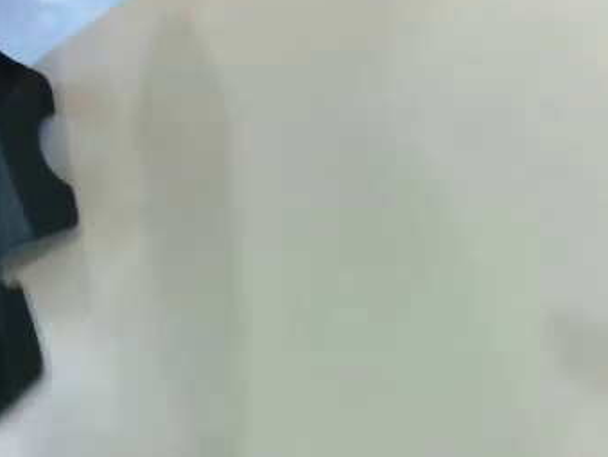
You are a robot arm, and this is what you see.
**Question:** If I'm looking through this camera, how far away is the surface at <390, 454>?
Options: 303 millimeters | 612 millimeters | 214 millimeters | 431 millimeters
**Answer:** 431 millimeters

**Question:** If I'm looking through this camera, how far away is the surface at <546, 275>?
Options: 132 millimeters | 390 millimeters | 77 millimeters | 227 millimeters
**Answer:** 390 millimeters

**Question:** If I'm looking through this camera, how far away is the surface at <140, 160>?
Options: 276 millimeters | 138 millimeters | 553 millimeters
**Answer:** 553 millimeters

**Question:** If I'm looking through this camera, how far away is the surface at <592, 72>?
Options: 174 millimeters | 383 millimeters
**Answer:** 383 millimeters

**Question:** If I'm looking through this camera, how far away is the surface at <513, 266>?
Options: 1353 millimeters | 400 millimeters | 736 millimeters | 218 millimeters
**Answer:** 400 millimeters

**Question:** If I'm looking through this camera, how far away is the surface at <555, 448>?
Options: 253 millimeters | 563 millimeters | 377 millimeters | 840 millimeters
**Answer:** 377 millimeters

